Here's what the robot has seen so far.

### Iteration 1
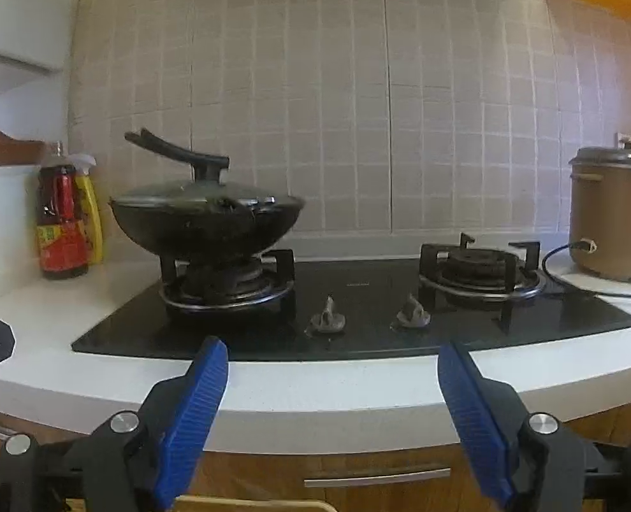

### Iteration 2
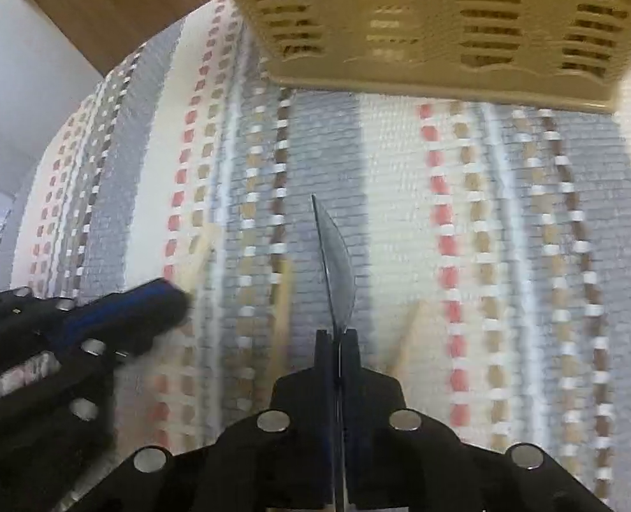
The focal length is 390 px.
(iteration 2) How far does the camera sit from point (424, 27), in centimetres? ~13.0 cm
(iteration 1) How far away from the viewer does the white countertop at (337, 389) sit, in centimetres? ~33.5 cm
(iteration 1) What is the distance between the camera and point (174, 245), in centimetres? ~51.4 cm
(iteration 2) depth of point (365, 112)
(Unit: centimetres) ~17.3 cm
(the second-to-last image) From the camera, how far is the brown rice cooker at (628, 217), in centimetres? ~53.6 cm
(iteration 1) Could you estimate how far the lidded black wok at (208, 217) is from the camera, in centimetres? ~45.5 cm
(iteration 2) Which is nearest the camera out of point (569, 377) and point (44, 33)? point (569, 377)
